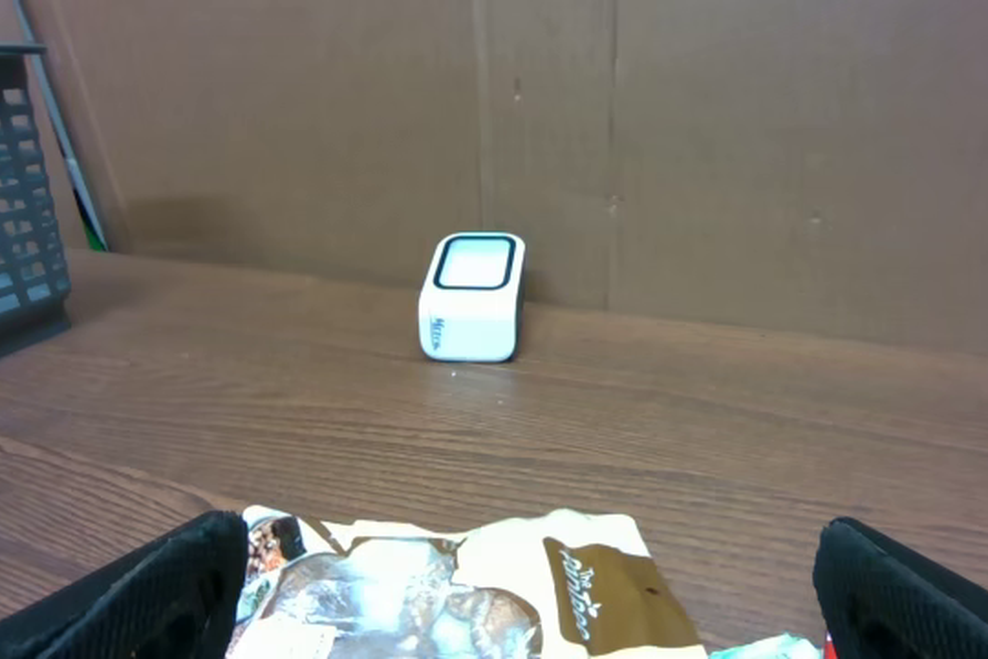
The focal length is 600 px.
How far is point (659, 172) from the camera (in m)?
0.57
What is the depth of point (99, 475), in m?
0.41
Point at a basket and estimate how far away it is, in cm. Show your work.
Pixel: (10, 248)
Opposite edges: (11, 46), (11, 339)
Size in the image = 339 - 46 = 293 px
Real size: about 27.6 cm
Depth = focal length * real size / size in the image = 600 * 27.6 / 293 = 56.5 cm
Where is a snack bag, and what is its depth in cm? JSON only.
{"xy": [542, 586], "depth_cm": 28.1}
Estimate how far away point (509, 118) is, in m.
0.61
